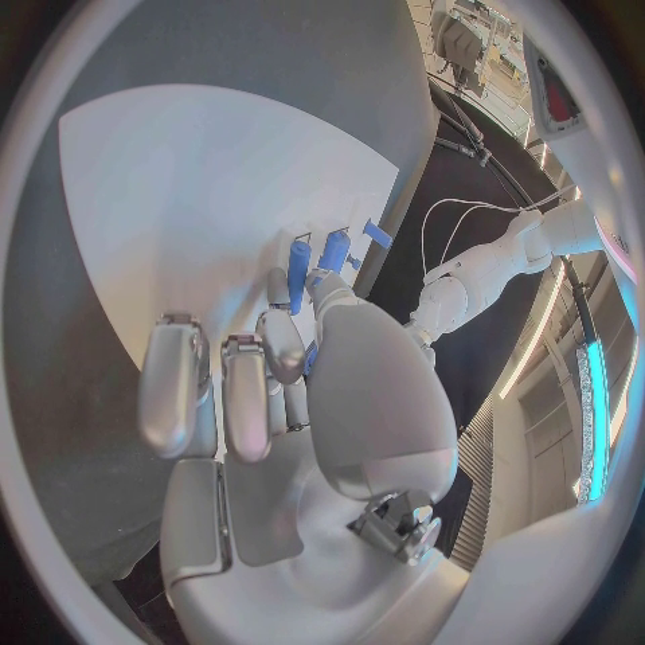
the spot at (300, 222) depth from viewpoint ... 0.135 meters
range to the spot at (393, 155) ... 0.217 meters
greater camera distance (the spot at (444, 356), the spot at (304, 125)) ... The spot at (444, 356)
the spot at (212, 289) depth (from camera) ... 0.099 meters
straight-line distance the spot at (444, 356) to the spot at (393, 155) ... 1.004 meters
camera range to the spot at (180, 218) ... 0.062 meters
